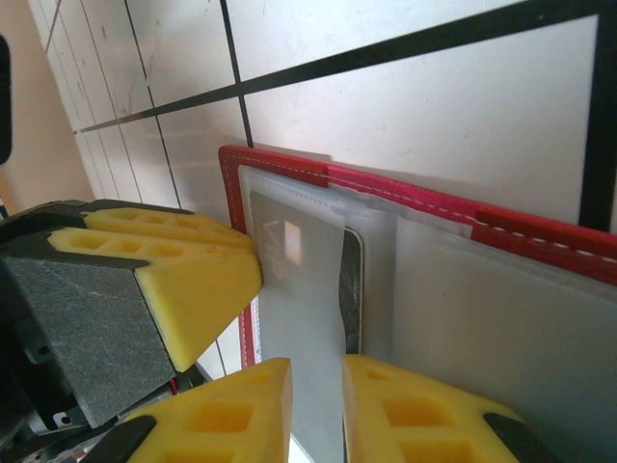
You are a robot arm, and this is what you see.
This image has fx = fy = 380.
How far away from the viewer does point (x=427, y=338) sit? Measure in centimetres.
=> Roughly 8.4 centimetres.
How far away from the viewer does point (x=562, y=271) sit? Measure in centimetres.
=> Roughly 5.9 centimetres.
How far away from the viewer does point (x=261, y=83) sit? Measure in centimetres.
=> Roughly 11.1 centimetres.
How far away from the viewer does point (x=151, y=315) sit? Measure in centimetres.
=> Roughly 10.6 centimetres.
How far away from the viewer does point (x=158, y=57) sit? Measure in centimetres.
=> Roughly 17.2 centimetres.
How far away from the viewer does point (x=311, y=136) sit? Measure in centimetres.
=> Roughly 10.0 centimetres.
